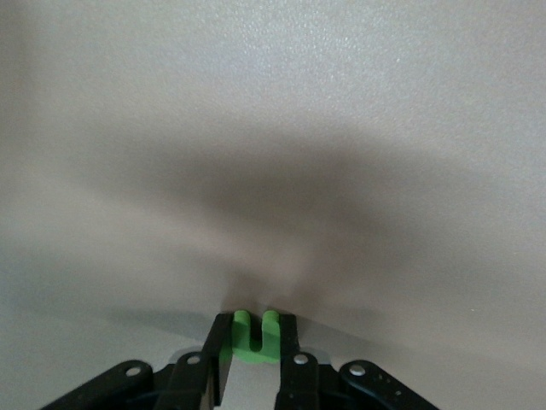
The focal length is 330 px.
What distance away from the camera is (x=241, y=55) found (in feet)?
0.40

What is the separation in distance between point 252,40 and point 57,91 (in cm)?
8.0

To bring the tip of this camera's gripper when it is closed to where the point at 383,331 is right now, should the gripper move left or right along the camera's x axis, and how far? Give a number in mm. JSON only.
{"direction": "right", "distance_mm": 60}

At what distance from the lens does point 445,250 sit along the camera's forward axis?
13.8cm

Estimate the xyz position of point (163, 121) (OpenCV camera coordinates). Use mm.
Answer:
(-44, -34, 130)

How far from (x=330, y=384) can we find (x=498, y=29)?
13.4 cm

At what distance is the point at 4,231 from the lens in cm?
14.9

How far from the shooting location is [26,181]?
0.465ft

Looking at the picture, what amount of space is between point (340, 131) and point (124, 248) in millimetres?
107

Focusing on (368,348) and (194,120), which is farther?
(368,348)

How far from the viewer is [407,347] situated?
153mm

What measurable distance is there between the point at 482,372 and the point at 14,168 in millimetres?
230

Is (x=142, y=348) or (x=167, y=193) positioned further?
(x=142, y=348)

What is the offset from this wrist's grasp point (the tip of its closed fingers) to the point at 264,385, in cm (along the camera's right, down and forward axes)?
(0.5, 2.6, 0.0)

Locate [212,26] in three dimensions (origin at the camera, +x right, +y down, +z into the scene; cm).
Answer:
(-2.3, -6.6, 11.9)

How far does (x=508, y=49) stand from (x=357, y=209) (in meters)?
0.08

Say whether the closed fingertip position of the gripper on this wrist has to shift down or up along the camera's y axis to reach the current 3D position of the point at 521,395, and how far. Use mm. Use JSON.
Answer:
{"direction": "down", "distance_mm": 27}

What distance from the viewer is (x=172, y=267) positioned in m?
0.15

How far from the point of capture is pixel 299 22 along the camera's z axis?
11.7 centimetres

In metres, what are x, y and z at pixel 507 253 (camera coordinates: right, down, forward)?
(0.096, 0.019, 0.136)

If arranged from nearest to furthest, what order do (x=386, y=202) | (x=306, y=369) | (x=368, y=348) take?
(x=306, y=369) → (x=386, y=202) → (x=368, y=348)

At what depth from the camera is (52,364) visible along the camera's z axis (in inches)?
6.70

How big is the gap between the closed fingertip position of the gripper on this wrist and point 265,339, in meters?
0.02

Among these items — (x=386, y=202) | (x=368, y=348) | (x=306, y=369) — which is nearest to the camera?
(x=306, y=369)

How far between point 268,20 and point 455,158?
0.09 meters

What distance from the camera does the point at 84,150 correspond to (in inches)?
5.35

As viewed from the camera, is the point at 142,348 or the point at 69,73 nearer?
the point at 69,73
